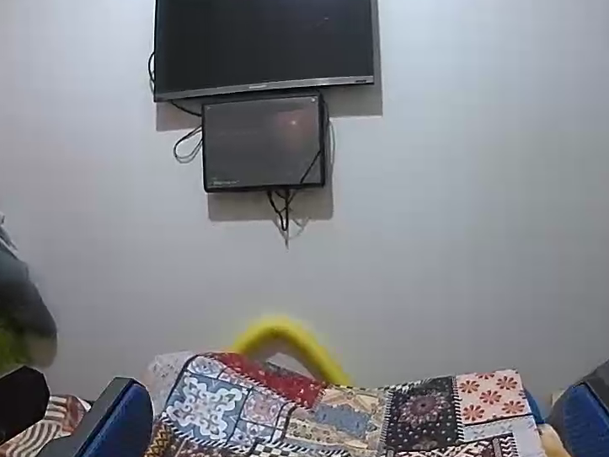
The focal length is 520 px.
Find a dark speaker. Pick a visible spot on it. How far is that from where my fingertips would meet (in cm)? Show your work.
Where the fingertips would meet: pixel (357, 386), depth ≈ 12.9 cm
Dark speaker: pixel (259, 143), depth ≈ 156.4 cm
Ahead = object depth - fingertip depth = 156.4 - 12.9 = 143.5 cm
Right of the fingertips ≈ -28.6 cm
Down from the fingertips ≈ -34.0 cm
Distance = sqrt(ahead^2 + right^2 + down^2) = sqrt(143.5^2 + (-28.6)^2 + (-34.0)^2) = 150.2 cm
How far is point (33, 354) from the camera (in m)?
1.74
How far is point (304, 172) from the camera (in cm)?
156.9
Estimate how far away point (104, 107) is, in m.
1.65
